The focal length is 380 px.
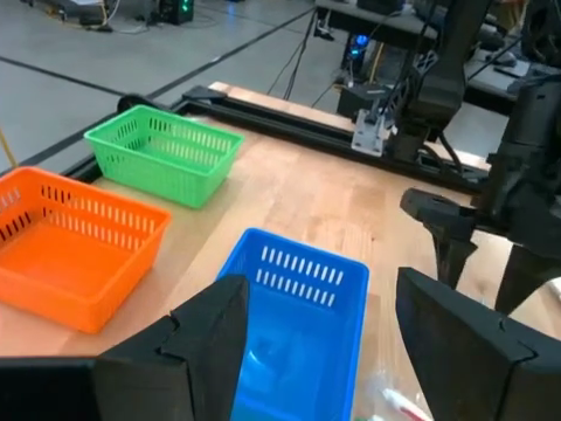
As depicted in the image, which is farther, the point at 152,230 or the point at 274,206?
the point at 274,206

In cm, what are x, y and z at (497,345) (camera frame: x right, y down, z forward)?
(3.7, 2.3, 6.3)

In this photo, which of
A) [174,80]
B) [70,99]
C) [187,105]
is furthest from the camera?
[174,80]

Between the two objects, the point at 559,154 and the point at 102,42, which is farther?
the point at 102,42

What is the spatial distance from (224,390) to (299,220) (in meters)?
0.379

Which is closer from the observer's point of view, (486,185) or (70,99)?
(486,185)

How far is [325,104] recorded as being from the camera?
3116 mm

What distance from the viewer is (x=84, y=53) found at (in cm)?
310.6

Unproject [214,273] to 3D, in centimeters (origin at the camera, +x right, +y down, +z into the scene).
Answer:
(-6.3, 6.0, 36.3)

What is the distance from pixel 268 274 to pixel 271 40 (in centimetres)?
473.5

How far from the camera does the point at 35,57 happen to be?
2.850 metres

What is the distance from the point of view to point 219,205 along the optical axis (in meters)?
0.450

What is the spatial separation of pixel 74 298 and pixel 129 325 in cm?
6.5

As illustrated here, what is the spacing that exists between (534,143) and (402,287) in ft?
0.879

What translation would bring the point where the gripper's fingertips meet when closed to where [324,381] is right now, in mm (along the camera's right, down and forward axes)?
(22, 111, 177)

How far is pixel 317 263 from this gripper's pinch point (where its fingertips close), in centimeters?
22.6

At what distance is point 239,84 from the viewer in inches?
124.02

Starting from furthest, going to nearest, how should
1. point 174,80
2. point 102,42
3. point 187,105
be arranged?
1. point 102,42
2. point 174,80
3. point 187,105

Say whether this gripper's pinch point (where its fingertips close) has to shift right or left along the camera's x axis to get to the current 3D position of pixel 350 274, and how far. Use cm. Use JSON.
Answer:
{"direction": "right", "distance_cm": 4.9}

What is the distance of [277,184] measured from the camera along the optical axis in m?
0.512

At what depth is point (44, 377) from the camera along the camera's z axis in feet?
0.118

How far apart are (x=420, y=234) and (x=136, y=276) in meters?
0.341

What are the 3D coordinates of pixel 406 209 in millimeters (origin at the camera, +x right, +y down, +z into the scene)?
(110, 0, 330)

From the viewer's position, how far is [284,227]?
0.440 metres

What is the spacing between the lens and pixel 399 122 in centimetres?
58.4

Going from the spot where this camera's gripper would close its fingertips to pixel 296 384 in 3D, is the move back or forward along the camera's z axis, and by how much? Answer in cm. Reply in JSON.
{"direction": "forward", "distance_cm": 17.5}

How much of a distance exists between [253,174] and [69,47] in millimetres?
3415
